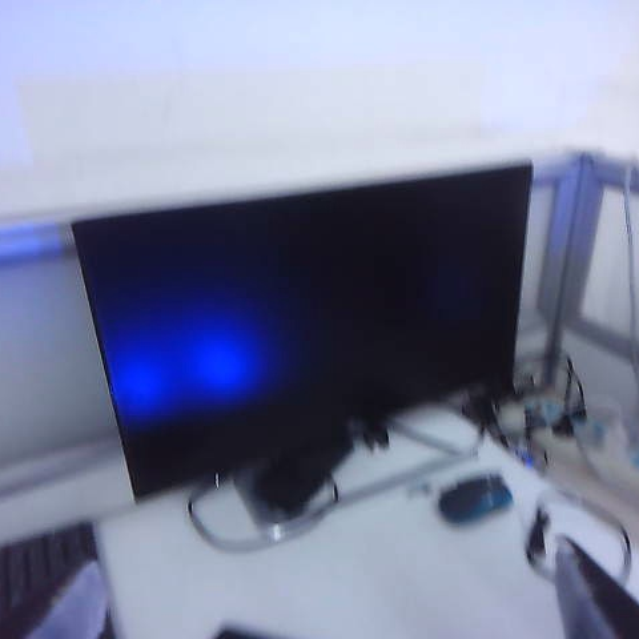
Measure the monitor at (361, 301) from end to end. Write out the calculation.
True span ≈ 53.2 cm
Edges: (103, 360), (521, 265)
Span in pixels = sqrt((521 - 103)^2 + (360 - 265)^2) = 429 px
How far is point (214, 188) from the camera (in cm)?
72.6
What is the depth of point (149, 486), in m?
0.670
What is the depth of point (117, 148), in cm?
65.6
